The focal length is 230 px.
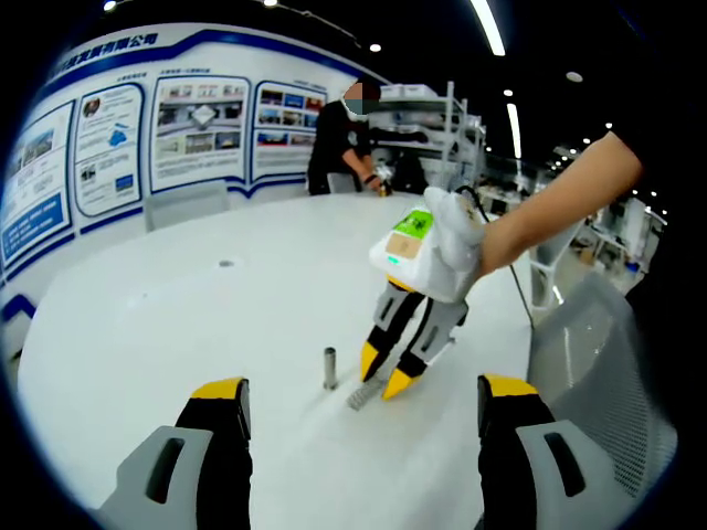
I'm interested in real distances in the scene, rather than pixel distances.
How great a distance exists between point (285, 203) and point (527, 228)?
111.5 centimetres

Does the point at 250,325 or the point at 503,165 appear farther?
the point at 503,165

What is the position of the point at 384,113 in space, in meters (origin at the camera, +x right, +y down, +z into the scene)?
(0.400, -2.468, 3.063)

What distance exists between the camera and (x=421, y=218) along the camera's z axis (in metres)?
0.153

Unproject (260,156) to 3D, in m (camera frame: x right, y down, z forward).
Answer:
(-1.003, -1.154, 2.013)

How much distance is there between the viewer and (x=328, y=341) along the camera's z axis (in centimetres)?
30.4

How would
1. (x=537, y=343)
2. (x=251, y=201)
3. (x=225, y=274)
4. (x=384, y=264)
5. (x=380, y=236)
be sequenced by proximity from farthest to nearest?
(x=251, y=201) → (x=380, y=236) → (x=225, y=274) → (x=537, y=343) → (x=384, y=264)

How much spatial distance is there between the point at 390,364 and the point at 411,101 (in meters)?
2.726

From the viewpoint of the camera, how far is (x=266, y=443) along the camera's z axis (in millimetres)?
164

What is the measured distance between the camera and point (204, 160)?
157.8 cm

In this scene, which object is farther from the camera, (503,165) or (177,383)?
(503,165)

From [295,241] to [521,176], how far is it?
521.6cm

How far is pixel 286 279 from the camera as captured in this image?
44.2cm

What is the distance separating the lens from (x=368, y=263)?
541 millimetres

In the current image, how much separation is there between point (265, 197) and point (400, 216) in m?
1.804

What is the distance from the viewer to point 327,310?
0.366 metres

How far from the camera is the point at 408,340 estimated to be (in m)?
0.317
